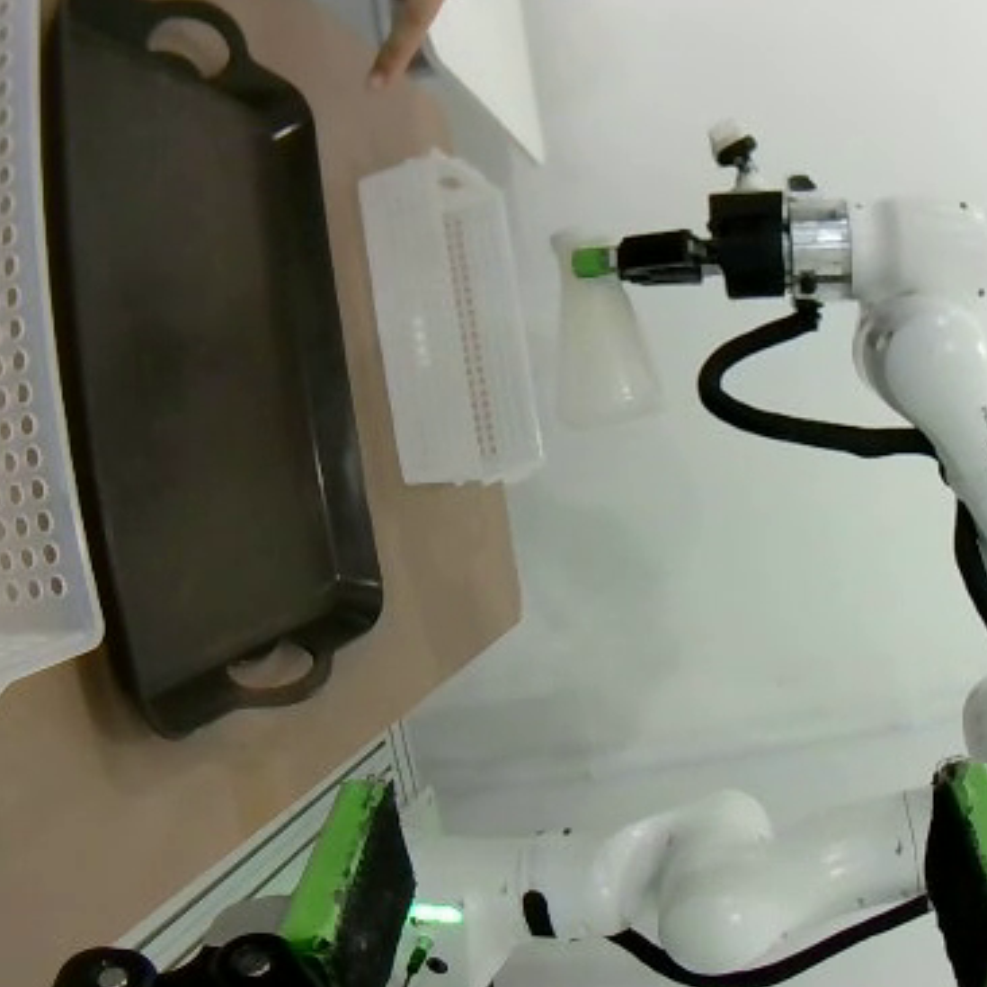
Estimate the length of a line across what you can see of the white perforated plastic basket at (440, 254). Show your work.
Real size ≈ 27.4 cm
Edges: (427, 159), (474, 481)
Size in pixels = √((474 - 427)² + (481 - 159)²) = 325 px
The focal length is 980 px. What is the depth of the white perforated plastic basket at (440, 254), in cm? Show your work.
Distance = focal length · real size / size in pixels = 980 · 27.4 / 325 = 82.6 cm
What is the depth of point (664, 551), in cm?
184.3
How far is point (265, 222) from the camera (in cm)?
61.5
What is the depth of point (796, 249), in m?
0.751
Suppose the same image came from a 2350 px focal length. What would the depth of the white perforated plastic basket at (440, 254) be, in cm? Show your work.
Distance = focal length · real size / size in pixels = 2350 · 27.4 / 325 = 198.1 cm
